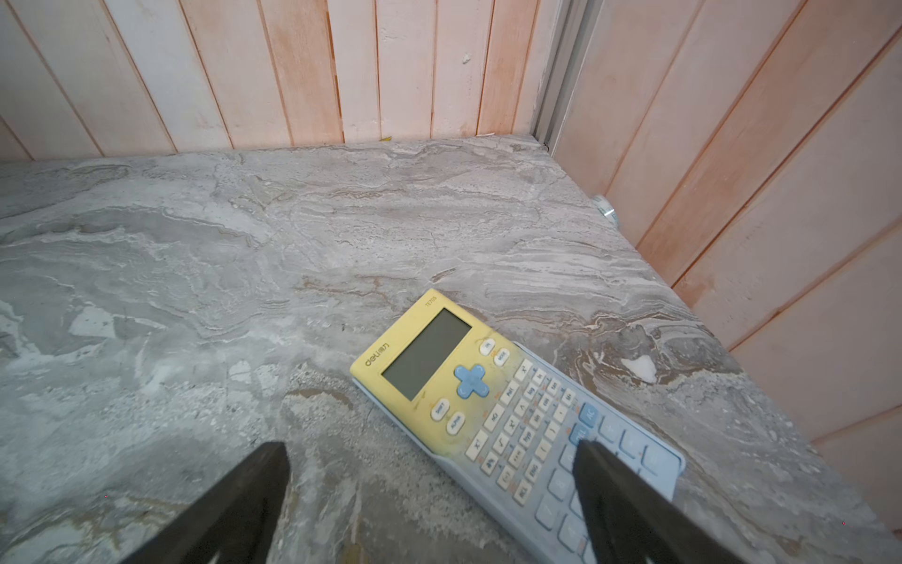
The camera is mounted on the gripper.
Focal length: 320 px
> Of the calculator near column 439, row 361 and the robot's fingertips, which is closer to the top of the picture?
The calculator near column 439, row 361.
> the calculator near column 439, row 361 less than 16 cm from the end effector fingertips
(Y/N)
Y.
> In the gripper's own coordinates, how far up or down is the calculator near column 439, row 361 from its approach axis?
Down 3.8 cm.
